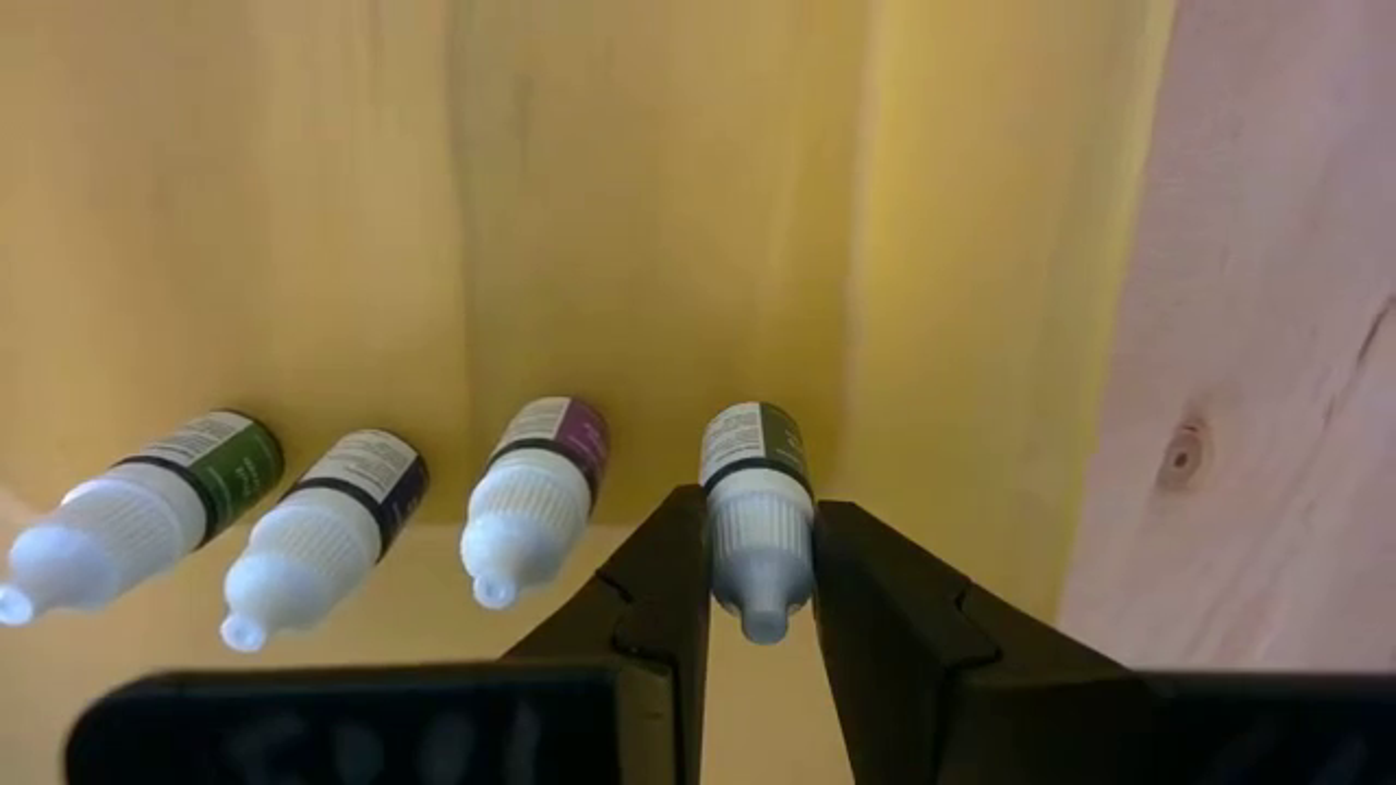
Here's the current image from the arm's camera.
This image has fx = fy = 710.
Would you say the white cap located at (308,559) is wider than 4 centimetres?
(1) No
(2) Yes
Answer:
(1) No
